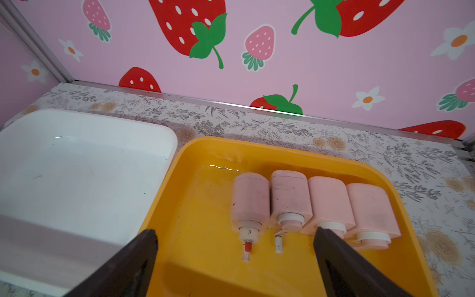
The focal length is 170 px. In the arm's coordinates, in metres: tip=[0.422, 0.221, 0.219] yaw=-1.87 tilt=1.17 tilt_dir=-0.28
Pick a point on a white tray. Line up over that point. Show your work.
White tray: pixel (84, 166)
Going straight down, the gripper lands at: (238, 276)
Offset right in the image ≈ -0.331 m
Offset up in the image ≈ 0.174 m
Image right, in the arm's axes = (cos(yaw), sin(yaw)) = (cos(-1.87), sin(-1.87)) = (-0.295, -0.956)
Image up, in the arm's axes = (-sin(yaw), cos(yaw)) = (0.956, -0.295)
Move = offset right · image right + offset up · image up = -0.331 · (-0.295, -0.956) + 0.174 · (0.956, -0.295) = (0.264, 0.265) m
New position = tip + move = (0.422, 0.221) + (0.264, 0.265) = (0.686, 0.486) m
Distance to move = √(0.264² + 0.265²) = 0.374 m
Lined up before the move (within 0.02 m)? 0.374 ≥ 0.02, so no
